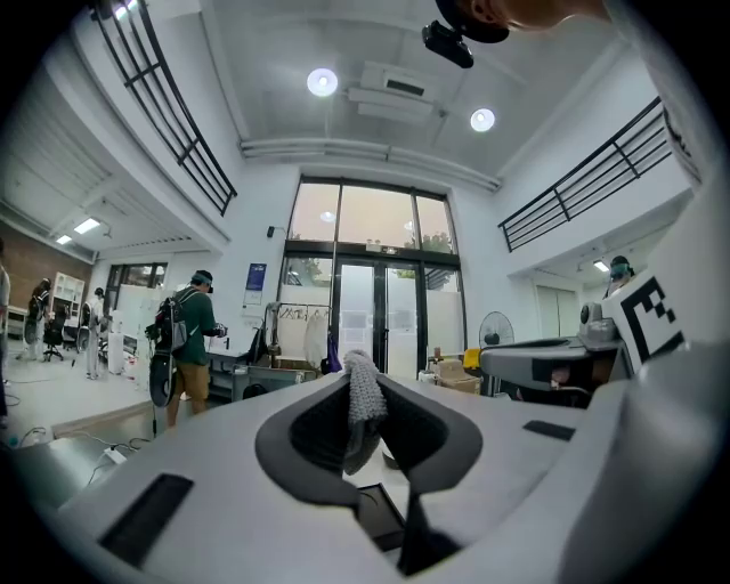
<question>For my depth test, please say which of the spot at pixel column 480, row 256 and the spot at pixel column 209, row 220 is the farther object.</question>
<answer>spot at pixel column 480, row 256</answer>
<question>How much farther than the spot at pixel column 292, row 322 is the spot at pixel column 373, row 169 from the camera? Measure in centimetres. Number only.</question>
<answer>73</answer>
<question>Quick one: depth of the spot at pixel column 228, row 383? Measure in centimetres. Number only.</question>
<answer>198</answer>
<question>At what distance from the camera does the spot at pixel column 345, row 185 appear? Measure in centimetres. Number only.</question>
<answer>347</answer>
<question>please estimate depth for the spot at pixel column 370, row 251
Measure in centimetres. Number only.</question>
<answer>309</answer>
